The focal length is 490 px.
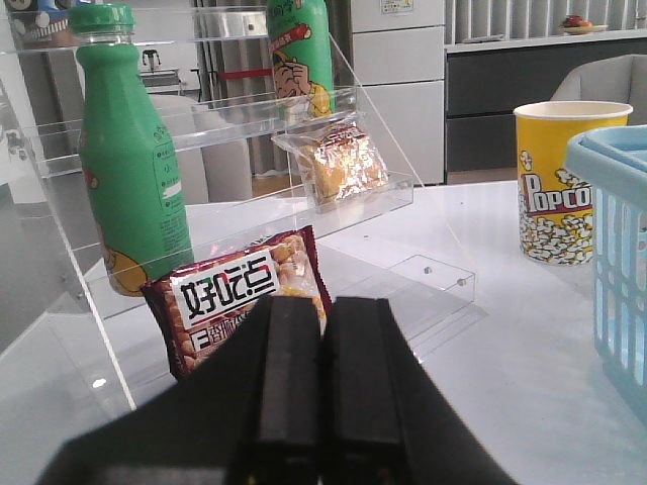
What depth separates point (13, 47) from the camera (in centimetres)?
42.4

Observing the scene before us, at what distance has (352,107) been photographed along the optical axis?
0.567 meters

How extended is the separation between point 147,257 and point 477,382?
10.99 inches

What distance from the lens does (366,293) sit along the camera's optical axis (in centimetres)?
56.5

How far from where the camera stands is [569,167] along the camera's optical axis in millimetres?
358

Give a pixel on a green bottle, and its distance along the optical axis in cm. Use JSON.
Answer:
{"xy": [125, 162], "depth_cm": 34.3}

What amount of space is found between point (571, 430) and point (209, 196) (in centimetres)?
146.0

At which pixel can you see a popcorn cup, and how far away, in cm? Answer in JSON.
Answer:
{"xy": [556, 183], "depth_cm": 55.2}

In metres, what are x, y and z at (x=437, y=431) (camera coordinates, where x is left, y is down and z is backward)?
(-0.016, 0.031, -0.073)

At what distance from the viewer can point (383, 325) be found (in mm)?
102

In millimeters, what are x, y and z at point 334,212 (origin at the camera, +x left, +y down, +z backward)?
(-9, -7, -477)

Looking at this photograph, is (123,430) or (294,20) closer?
(123,430)

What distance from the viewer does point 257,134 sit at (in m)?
0.490

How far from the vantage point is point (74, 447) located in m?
0.063

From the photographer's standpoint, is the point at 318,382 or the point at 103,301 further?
the point at 103,301

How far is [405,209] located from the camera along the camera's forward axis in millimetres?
825

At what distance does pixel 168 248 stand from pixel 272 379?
12.13 inches

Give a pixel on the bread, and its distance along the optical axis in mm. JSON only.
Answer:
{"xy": [338, 168], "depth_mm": 494}

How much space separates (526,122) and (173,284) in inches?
16.58

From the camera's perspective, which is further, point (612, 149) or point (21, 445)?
point (21, 445)

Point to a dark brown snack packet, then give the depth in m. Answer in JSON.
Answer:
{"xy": [239, 293], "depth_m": 0.365}
